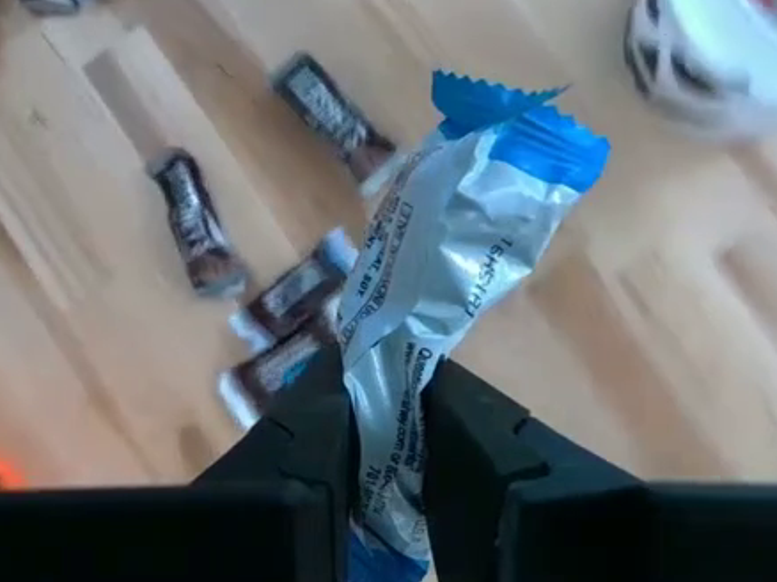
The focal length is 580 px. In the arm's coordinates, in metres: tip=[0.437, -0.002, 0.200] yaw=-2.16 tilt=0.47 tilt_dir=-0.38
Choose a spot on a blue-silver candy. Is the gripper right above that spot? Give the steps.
Blue-silver candy: at (467, 254)
Spot straight below the gripper: (391, 342)
Error right in the image ≈ 0.012 m
Error up in the image ≈ 0.019 m
Image right, in the arm's axes = (cos(yaw), sin(yaw)) = (cos(-2.16), sin(-2.16)) = (-0.556, -0.831)
Image up, in the arm's axes = (-sin(yaw), cos(yaw)) = (0.831, -0.556)
Move = error right × image right + error up × image up = 0.012 × (-0.556, -0.831) + 0.019 × (0.831, -0.556) = (0.009, -0.021) m
New position = tip + move = (0.437, -0.002) + (0.009, -0.021) = (0.446, -0.023) m
Length of the move = √(0.009² + (-0.021)²) = 0.023 m
Lined up (within 0.02 m)? 0.023 ≥ 0.02, so no
